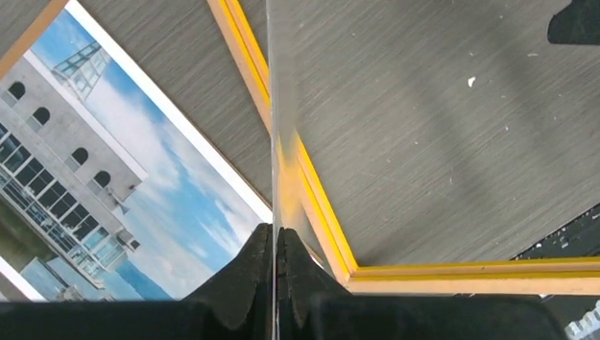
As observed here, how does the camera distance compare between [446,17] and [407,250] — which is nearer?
[446,17]

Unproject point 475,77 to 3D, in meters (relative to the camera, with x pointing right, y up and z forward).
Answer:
(0.182, 0.096, 0.440)

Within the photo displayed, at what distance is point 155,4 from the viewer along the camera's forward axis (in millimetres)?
427

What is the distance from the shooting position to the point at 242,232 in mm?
467

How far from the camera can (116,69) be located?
0.44 meters

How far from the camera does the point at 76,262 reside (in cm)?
47.4

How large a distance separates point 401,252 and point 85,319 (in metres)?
0.47

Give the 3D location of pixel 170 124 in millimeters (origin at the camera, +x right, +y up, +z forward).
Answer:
(-141, 49, 446)

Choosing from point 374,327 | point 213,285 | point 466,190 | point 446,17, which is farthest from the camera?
point 466,190

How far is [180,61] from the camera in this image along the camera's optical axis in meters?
0.44

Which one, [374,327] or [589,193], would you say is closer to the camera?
[374,327]

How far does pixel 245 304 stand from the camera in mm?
76

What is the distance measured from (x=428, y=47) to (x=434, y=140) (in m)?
0.10

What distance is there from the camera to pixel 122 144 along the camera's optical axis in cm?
45.0

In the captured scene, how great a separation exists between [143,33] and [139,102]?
0.07 metres

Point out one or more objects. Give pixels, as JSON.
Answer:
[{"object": "clear pane", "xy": [271, 91]}]

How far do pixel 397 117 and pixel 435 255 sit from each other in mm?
163

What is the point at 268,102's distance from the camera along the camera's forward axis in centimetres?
43.9
